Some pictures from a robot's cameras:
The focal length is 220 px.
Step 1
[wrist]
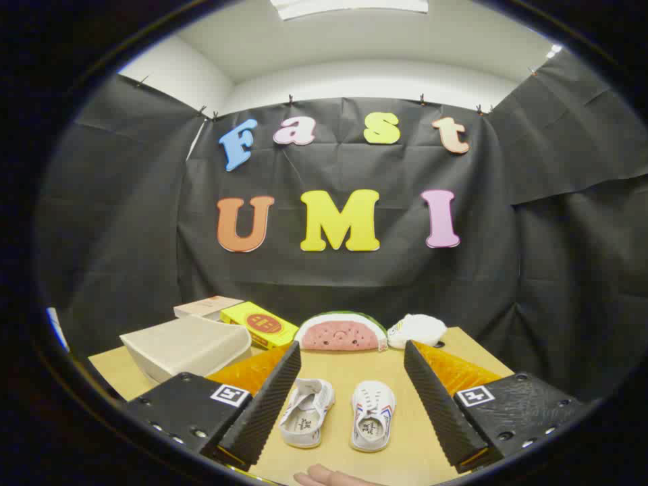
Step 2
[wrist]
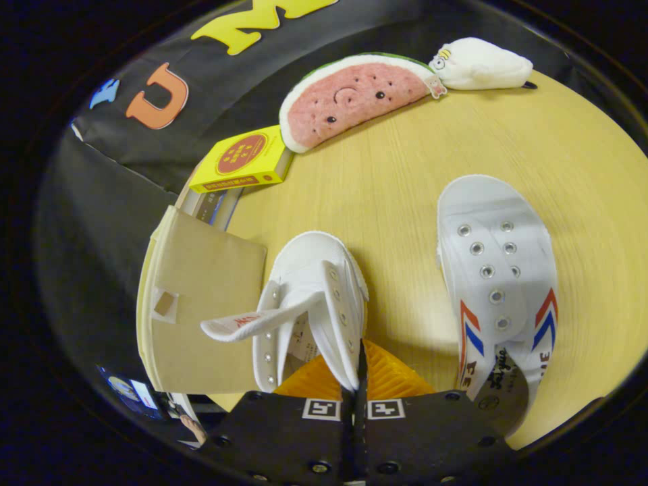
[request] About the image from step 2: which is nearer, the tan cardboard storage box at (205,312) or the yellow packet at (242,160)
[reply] It looks like the tan cardboard storage box is nearer.
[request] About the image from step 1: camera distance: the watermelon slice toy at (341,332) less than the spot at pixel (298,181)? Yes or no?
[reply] Yes
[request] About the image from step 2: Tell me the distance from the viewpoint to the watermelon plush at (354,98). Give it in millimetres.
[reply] 259 mm, roughly.
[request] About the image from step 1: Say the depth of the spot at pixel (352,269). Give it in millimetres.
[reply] It's 951 mm away.
